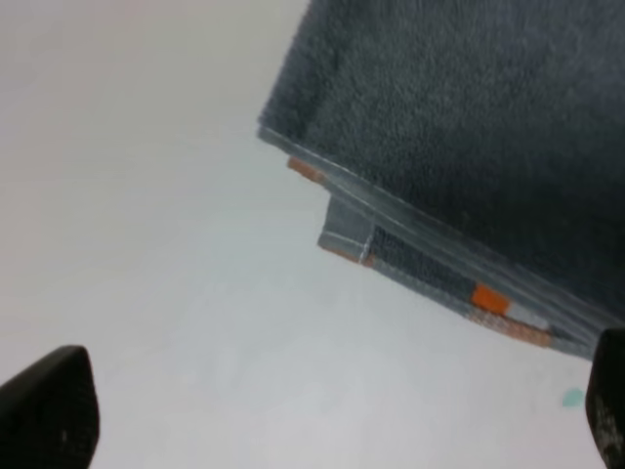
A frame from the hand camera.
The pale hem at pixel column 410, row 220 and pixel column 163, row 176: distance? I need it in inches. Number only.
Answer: 4.7
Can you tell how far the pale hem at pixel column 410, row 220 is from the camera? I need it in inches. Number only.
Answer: 7.1
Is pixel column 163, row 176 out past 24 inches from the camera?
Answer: no
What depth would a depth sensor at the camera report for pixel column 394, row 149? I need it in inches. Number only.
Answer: 7.0
